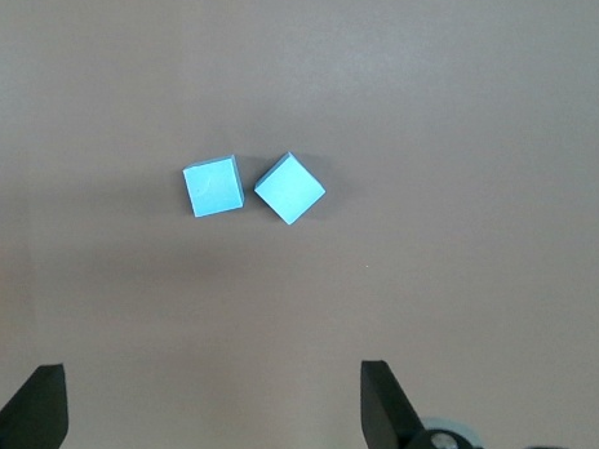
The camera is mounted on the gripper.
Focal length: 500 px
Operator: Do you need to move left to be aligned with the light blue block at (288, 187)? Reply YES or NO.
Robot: NO
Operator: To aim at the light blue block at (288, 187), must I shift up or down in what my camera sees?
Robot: up
